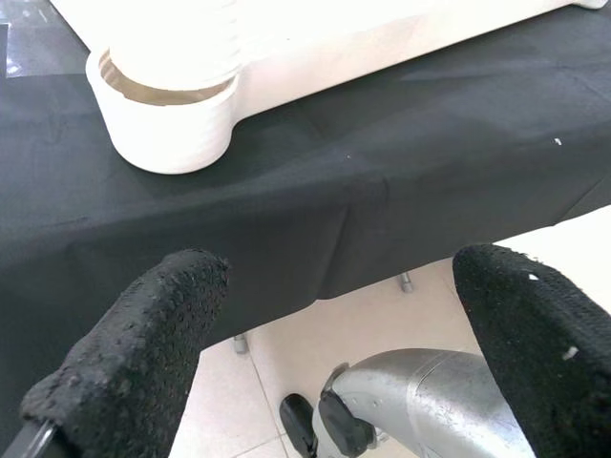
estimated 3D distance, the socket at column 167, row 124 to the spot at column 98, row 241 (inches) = 3
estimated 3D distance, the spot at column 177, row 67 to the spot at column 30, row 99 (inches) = 5
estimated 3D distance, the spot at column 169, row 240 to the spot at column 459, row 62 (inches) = 11
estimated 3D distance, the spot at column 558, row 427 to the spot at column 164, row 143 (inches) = 8
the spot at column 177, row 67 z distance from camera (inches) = 7
